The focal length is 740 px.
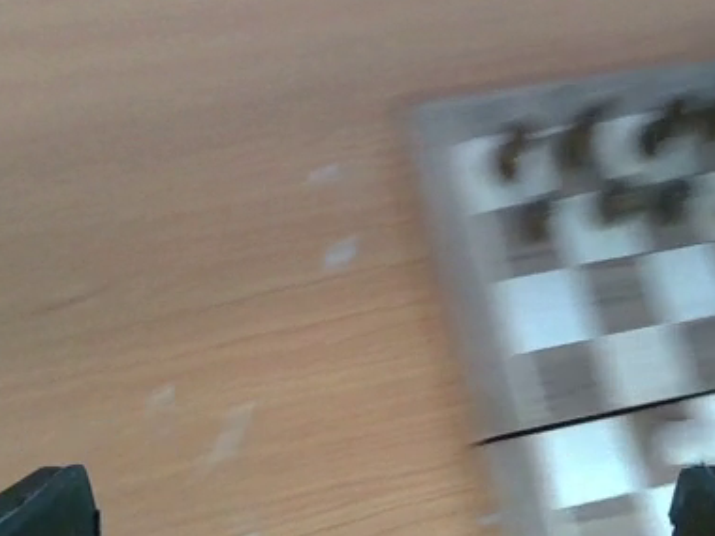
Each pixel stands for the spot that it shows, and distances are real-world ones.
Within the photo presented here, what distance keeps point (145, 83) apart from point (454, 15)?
15.2cm

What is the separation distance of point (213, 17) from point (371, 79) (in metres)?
0.083

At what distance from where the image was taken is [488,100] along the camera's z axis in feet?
1.039

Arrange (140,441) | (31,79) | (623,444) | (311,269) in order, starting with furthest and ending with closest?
(31,79) → (311,269) → (140,441) → (623,444)

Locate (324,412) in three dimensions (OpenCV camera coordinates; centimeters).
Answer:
(-1.3, 5.8, 29.7)

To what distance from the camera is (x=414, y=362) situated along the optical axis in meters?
0.305

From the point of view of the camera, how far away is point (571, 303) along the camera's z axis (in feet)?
0.944

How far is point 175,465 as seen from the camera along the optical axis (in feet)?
0.950

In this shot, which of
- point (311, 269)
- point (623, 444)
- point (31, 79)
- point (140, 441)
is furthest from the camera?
point (31, 79)

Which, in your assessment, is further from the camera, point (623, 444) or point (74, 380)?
point (74, 380)

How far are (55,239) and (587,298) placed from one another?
22.3 centimetres

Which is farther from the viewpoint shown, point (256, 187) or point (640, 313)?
point (256, 187)

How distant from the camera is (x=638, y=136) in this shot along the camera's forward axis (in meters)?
0.306

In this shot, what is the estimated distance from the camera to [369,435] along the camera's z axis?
29.5 cm

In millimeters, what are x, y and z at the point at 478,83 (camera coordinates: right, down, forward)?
(58, -88, 347)

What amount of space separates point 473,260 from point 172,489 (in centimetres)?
14.7

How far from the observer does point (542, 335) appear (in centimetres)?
28.3

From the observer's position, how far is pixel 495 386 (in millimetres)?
277

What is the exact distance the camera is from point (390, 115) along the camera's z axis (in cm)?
34.0

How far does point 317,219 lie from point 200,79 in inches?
3.50

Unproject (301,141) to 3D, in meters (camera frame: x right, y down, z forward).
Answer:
(-0.025, -0.058, 0.335)

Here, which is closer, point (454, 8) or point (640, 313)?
point (640, 313)

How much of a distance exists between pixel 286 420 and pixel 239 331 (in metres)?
0.041
